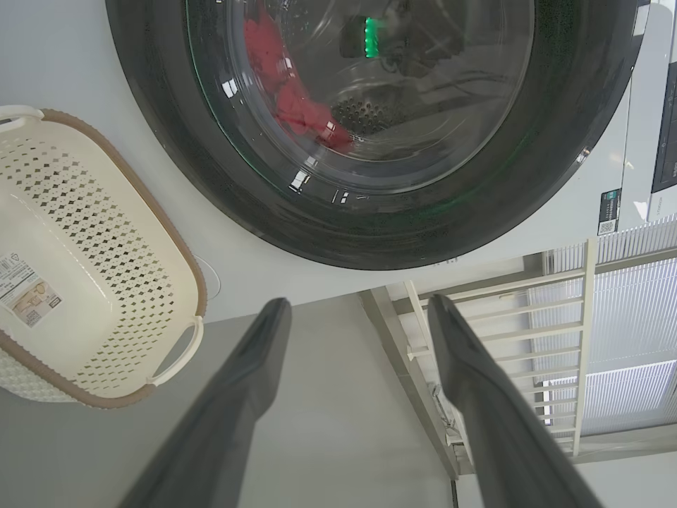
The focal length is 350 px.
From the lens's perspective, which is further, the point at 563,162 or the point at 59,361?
the point at 59,361

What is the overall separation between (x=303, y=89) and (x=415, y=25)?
0.151 m

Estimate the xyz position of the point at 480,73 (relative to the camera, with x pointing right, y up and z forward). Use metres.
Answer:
(0.153, 0.195, 0.352)

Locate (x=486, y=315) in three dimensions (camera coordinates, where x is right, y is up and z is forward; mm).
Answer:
(717, -300, 1610)

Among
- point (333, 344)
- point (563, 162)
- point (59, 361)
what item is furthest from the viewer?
point (333, 344)

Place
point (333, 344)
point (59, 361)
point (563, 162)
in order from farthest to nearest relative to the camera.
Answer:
1. point (333, 344)
2. point (59, 361)
3. point (563, 162)

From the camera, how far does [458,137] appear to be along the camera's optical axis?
0.390 meters

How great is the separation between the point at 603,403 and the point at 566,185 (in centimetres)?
236.2

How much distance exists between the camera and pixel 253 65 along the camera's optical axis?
0.385 meters

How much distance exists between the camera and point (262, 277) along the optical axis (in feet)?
1.769

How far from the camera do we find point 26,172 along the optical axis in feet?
1.369

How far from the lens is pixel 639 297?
1.463 meters

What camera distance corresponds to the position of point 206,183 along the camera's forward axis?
40.6 cm

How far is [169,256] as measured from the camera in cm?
49.1

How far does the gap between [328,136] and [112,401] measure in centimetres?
37.8

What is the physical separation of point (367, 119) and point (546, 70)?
0.208 m

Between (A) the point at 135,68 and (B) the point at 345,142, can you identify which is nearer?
(A) the point at 135,68

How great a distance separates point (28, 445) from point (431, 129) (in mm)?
584

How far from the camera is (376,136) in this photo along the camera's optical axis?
1.452 ft

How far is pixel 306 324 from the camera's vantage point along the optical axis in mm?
1053

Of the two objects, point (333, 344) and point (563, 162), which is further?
point (333, 344)

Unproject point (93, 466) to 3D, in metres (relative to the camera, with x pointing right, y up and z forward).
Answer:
(-0.308, -0.268, 0.449)

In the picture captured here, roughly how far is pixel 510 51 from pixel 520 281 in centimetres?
142.0
